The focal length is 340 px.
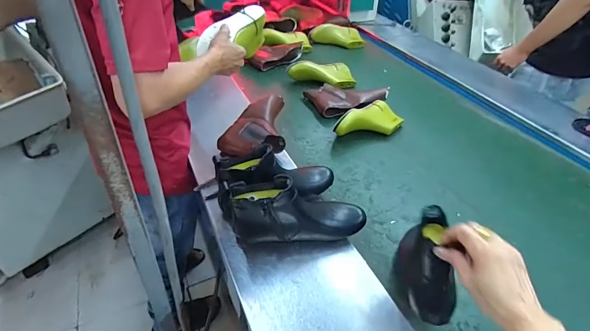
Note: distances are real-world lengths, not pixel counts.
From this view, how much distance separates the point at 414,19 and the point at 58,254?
2260 millimetres

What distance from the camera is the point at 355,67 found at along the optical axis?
4.619 feet

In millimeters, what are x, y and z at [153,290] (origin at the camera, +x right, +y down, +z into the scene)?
(-250, 222, 602)

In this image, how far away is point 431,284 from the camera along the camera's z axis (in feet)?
1.58

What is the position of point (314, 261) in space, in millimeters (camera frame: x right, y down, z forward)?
(36, 177, 626)

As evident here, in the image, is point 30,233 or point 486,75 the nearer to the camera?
point 30,233

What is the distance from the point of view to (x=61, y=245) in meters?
1.46

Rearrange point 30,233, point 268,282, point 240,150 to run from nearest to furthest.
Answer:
point 268,282, point 240,150, point 30,233

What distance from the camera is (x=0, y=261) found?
1.30 meters

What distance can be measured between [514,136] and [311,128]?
2.011 feet

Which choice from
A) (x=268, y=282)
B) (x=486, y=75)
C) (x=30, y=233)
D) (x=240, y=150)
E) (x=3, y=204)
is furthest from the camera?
(x=486, y=75)

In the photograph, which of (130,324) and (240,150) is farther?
(130,324)

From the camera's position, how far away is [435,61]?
157.0 cm

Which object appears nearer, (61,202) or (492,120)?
(492,120)

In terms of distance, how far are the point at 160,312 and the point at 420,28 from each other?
2028 millimetres

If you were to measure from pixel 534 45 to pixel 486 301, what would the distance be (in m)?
1.33

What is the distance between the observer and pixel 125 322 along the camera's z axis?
1.26 m

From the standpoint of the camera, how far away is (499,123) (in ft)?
3.50

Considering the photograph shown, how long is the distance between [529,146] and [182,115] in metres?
0.97

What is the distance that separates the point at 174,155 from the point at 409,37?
1344 millimetres

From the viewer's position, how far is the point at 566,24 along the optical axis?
118.4cm

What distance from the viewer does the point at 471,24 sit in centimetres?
173.9

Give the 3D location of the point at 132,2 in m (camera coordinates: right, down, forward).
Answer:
(-0.235, -0.236, 0.492)
